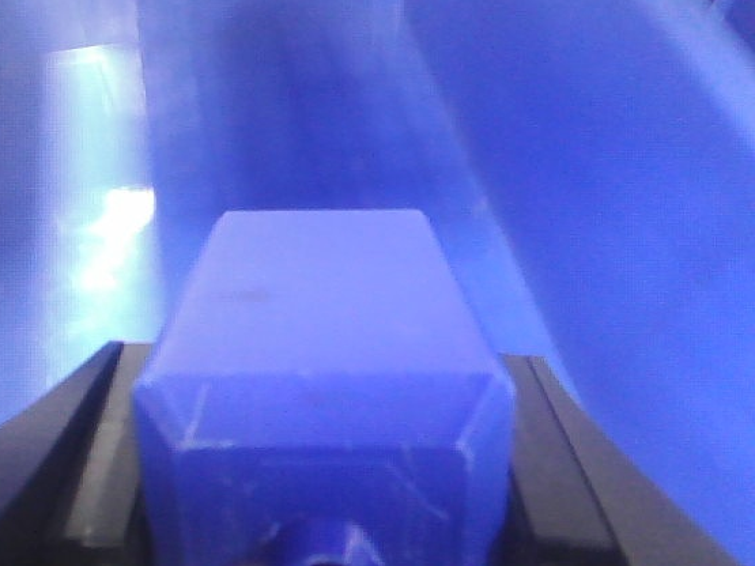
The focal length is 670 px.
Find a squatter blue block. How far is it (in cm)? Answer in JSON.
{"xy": [324, 395], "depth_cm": 7.4}
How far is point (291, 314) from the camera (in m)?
0.088
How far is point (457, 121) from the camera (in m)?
0.410
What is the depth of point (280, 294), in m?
0.093
